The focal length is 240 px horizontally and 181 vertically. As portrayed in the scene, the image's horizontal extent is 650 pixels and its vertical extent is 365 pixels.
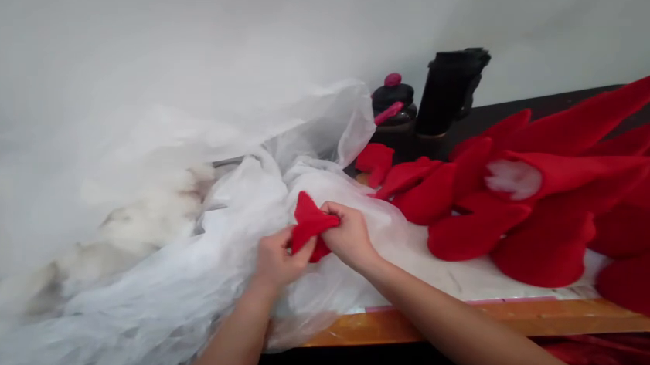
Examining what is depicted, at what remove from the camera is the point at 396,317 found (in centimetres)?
31.9

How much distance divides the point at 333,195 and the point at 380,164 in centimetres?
18.9

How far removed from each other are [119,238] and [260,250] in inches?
9.40

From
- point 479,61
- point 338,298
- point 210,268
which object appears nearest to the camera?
point 210,268

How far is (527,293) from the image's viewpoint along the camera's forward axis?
1.126 ft

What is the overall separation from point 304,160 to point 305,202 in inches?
6.20

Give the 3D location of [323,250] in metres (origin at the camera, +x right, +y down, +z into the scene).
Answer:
(-0.002, 0.117, 0.309)

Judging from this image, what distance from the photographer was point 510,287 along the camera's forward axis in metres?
0.347

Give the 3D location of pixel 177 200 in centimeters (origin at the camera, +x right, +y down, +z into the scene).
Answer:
(-24.2, 3.8, 36.8)

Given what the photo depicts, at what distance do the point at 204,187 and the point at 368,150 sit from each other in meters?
0.361

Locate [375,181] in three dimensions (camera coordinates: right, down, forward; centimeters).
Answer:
(9.1, -0.1, 49.0)

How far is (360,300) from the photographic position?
0.326 metres

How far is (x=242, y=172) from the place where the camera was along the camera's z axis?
0.412 m

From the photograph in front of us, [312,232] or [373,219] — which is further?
[373,219]

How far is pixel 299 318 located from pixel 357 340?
81 millimetres

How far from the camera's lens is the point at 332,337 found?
0.290m

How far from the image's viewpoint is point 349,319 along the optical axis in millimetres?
307

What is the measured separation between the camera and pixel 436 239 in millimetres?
382

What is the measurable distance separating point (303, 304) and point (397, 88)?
0.545 m

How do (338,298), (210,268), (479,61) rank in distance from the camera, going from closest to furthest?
(210,268)
(338,298)
(479,61)

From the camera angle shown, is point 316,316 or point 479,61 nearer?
point 316,316

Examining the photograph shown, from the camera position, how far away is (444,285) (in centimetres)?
34.4

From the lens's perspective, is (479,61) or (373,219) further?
(479,61)
